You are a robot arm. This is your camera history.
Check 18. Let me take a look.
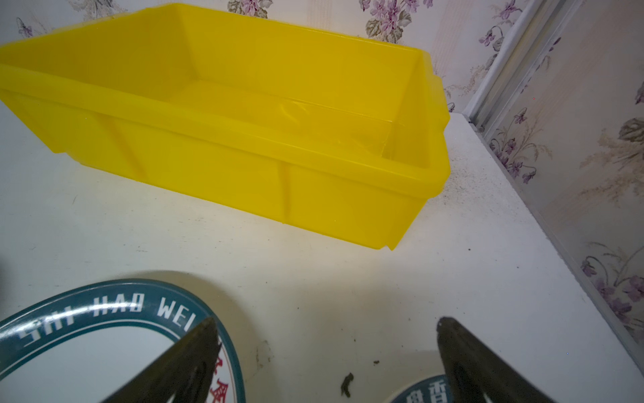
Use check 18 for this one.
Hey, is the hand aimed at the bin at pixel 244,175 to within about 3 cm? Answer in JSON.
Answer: {"answer": false}
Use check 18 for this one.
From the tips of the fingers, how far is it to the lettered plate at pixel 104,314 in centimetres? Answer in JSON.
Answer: {"answer_cm": 15.6}
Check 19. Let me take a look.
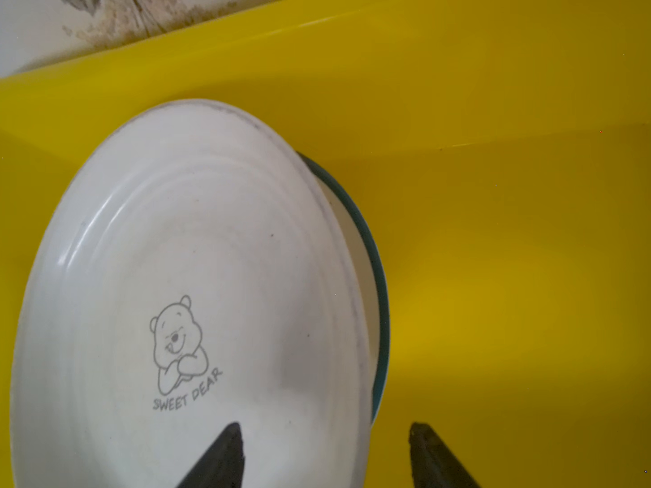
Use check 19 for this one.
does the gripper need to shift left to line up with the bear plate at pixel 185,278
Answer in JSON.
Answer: {"answer": true}
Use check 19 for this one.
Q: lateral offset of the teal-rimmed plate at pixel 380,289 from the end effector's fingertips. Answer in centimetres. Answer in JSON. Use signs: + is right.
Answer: {"right_cm": 2.5}
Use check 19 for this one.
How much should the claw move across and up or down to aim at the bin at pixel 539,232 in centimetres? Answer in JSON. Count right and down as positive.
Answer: {"right_cm": 11.9, "down_cm": -2.9}
